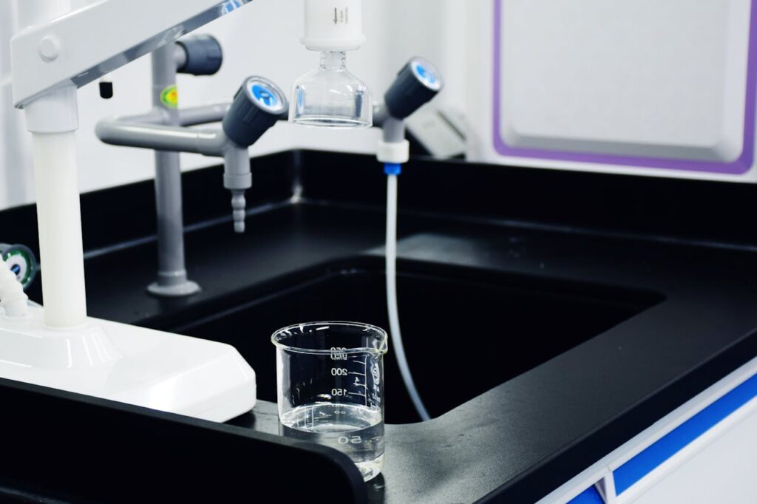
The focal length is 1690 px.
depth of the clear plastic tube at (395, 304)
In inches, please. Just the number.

59.4

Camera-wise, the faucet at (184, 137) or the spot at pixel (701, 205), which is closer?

faucet at (184, 137)

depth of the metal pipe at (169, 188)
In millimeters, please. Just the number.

1460

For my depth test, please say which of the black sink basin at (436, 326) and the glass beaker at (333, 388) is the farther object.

black sink basin

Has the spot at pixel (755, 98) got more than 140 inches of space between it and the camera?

Nope.

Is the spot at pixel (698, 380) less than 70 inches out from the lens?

Yep.

